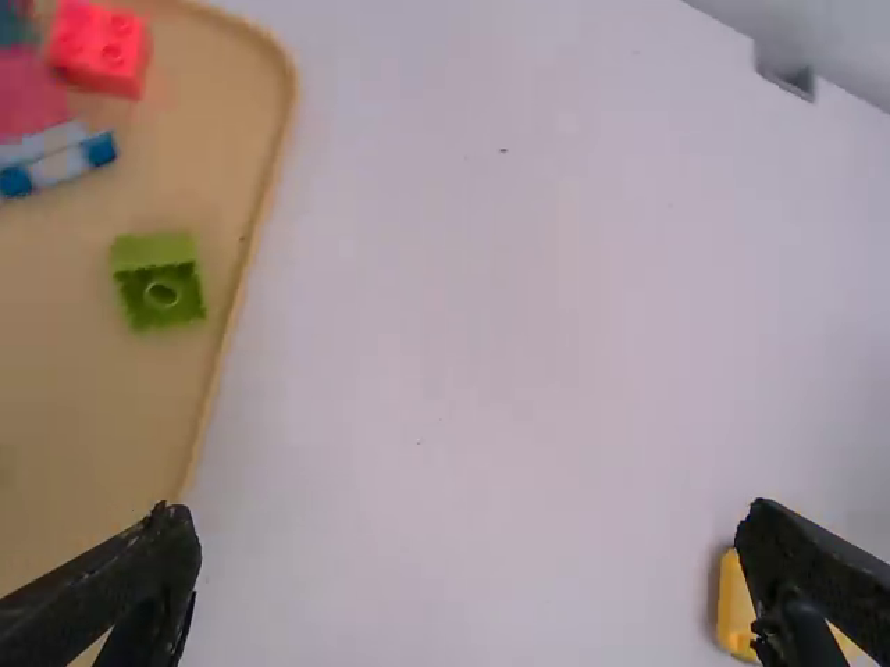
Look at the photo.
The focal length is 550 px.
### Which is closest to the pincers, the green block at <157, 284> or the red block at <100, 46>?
The green block

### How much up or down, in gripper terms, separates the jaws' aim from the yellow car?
195mm down

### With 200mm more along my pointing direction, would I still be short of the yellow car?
No

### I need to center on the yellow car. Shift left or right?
Right

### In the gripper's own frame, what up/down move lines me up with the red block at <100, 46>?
84mm up

